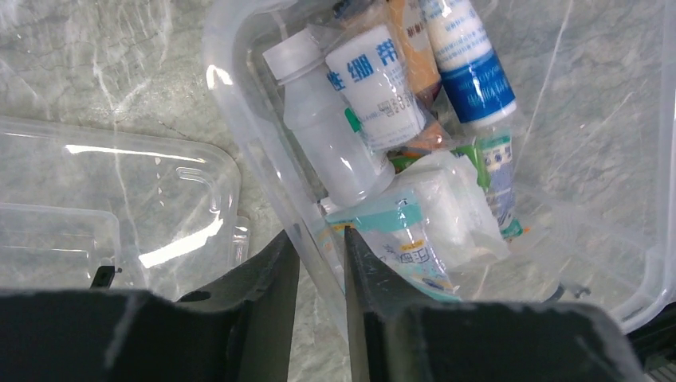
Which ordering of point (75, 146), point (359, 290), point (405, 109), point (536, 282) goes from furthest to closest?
point (536, 282)
point (75, 146)
point (405, 109)
point (359, 290)

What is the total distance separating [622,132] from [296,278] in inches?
12.19

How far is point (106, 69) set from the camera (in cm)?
19.3

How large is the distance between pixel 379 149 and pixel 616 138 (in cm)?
24.2

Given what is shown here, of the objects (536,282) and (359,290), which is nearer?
(359,290)

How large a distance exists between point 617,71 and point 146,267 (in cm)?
38.2

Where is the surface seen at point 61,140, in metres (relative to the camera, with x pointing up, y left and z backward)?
(0.031, 0.163, -0.201)

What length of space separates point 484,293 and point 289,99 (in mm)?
257

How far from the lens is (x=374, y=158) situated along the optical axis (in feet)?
0.653

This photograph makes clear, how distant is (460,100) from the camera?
0.207 m

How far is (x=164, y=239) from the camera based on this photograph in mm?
237

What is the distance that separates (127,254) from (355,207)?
161 millimetres

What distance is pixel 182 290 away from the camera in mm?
254

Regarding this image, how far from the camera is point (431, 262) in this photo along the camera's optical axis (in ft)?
0.655

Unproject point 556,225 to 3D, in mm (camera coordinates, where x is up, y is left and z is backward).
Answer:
(-29, -198, -309)

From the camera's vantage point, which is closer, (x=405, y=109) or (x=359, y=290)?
(x=359, y=290)

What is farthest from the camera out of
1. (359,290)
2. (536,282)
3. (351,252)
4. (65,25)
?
(536,282)

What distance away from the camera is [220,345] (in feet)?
0.167

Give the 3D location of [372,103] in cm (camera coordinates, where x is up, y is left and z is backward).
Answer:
(4.2, -1.7, -16.0)

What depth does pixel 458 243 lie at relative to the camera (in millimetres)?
211

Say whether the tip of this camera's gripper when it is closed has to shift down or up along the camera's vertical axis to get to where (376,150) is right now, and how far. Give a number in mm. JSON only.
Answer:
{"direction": "up", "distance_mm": 40}

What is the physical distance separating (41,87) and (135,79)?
49 millimetres

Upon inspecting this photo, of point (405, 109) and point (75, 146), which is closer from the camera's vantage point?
point (405, 109)

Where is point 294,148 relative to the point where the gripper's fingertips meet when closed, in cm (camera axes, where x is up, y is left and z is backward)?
(4.8, 2.2, -8.2)

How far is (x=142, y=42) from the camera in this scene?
0.630 ft

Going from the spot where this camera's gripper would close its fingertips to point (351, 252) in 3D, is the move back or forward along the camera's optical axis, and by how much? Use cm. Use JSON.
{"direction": "back", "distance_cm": 3.8}

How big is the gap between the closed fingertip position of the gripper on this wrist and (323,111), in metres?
0.069
